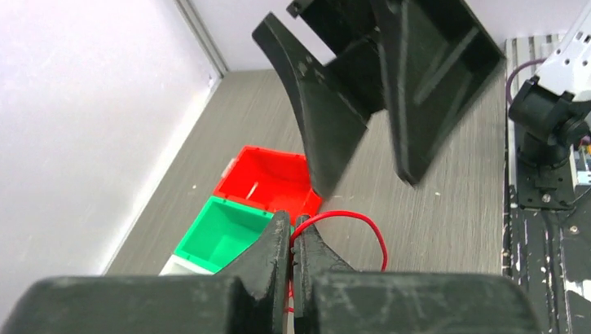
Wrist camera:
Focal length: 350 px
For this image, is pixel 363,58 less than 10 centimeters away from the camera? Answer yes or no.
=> no
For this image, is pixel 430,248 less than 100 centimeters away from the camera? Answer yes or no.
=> yes
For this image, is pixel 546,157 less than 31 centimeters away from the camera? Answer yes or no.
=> no
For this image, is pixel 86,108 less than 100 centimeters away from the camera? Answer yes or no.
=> yes
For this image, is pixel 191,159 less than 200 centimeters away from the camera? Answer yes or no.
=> yes
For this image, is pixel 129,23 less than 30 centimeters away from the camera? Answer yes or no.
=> no
